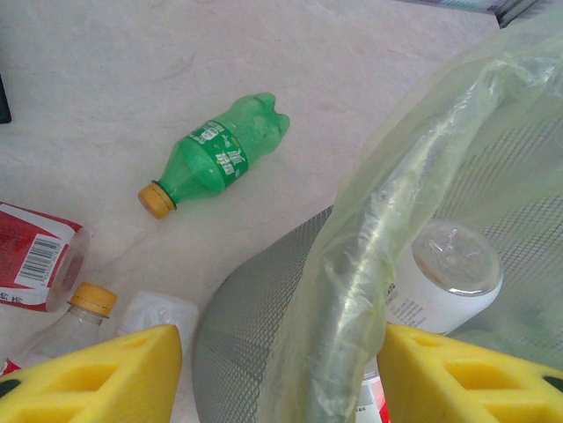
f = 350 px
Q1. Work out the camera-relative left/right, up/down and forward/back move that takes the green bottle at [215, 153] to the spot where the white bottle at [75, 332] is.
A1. 10 centimetres left; 14 centimetres down; 4 centimetres back

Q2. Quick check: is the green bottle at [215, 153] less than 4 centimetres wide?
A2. no

